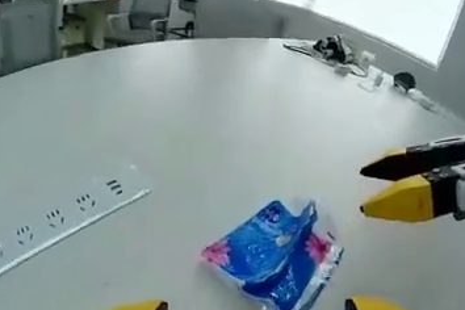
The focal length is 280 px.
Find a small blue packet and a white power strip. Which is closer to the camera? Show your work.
Small blue packet: pixel (281, 256), depth ~ 25.4 cm
White power strip: pixel (109, 193), depth ~ 29.1 cm
Comparison: 25.4 < 29.1
Closer: small blue packet
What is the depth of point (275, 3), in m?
2.11
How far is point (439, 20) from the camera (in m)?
1.42
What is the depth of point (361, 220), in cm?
36.2
